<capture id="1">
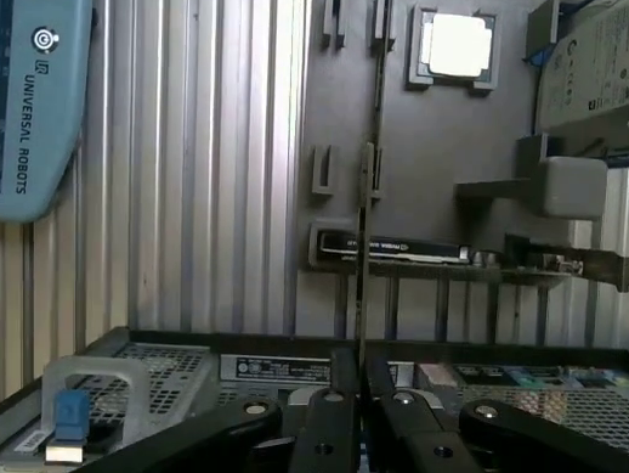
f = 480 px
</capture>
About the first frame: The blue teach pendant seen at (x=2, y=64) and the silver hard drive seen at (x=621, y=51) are 38.2 centimeters apart.
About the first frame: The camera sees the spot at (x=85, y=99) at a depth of 35.5 centimeters.
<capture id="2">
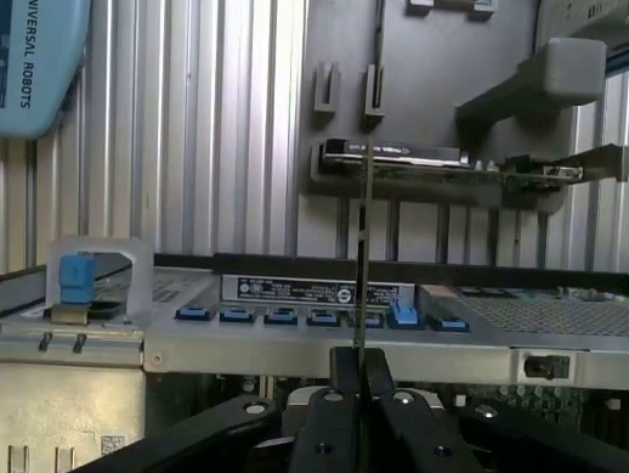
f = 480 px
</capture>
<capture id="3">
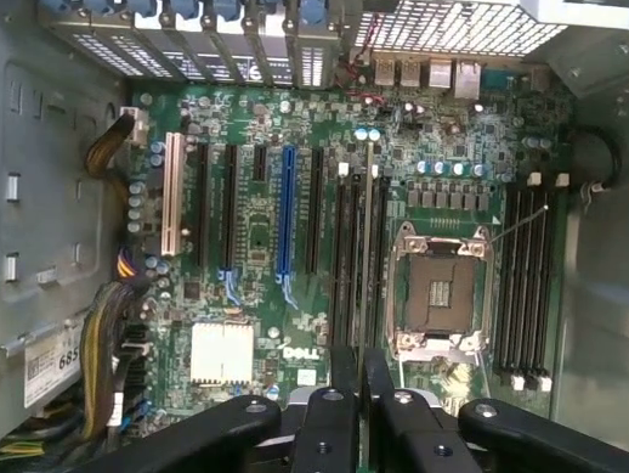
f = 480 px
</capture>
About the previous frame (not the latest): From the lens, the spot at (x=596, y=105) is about 37.3 centimeters away.
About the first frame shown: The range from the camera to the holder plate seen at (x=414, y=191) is 35.7 centimeters.
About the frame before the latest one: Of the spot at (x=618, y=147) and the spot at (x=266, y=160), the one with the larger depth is the spot at (x=266, y=160).
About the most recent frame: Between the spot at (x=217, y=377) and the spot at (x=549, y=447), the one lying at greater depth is the spot at (x=217, y=377).
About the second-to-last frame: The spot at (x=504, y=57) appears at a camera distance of 35.7 centimeters.
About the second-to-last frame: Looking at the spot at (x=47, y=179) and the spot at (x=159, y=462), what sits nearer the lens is the spot at (x=159, y=462).
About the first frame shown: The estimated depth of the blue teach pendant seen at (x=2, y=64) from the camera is 31.3 centimeters.
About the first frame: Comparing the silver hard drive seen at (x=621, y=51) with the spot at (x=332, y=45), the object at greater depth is the spot at (x=332, y=45).
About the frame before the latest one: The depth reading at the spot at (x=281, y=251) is 37.0 centimeters.
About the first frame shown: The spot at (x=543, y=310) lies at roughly 37.6 centimeters from the camera.
